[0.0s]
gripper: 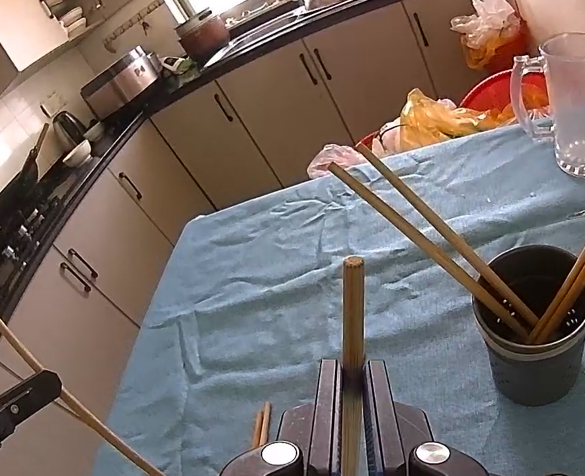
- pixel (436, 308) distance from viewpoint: 36cm.
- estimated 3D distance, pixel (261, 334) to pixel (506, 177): 34cm.
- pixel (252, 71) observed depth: 143cm.
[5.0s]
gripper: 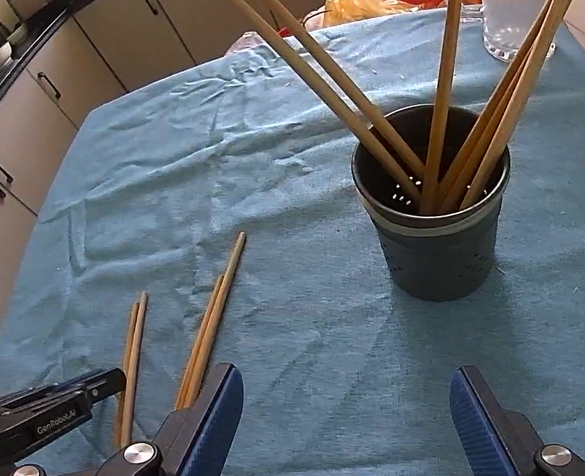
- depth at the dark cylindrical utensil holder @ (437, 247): 20cm.
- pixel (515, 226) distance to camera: 26cm.
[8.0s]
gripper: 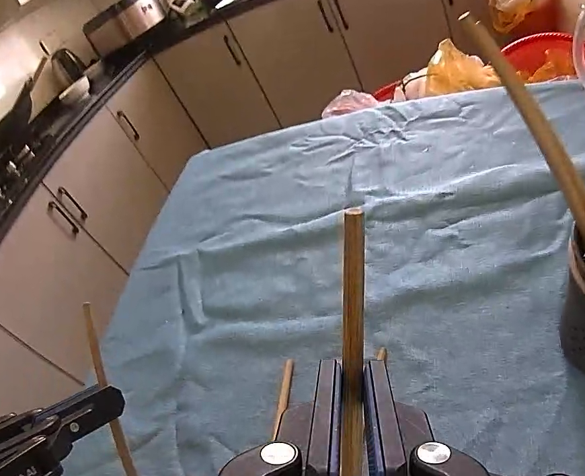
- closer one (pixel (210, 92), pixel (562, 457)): Pixel (562, 457).
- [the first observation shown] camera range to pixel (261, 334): 45cm.
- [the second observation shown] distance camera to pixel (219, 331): 30cm.
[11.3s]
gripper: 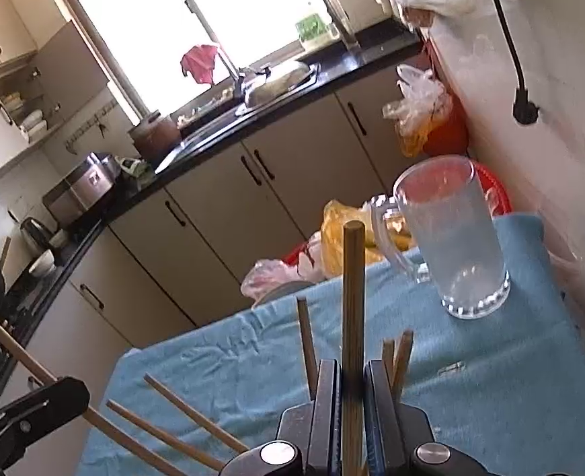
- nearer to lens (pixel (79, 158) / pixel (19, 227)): Pixel (19, 227).
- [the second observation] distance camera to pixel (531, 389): 20cm.
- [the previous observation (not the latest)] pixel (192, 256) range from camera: 46cm.
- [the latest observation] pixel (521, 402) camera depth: 29cm.
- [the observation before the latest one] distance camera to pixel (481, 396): 24cm.
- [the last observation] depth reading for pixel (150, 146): 181cm.
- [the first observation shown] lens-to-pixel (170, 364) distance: 48cm.
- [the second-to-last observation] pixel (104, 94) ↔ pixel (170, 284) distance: 107cm.
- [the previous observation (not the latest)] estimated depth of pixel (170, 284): 45cm.
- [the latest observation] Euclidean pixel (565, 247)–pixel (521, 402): 44cm.
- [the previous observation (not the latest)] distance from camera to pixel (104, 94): 123cm.
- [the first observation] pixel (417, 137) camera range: 79cm.
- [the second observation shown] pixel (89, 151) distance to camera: 53cm.
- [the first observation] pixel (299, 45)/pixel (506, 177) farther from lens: Pixel (299, 45).
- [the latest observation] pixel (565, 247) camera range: 60cm.
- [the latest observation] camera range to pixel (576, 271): 58cm.
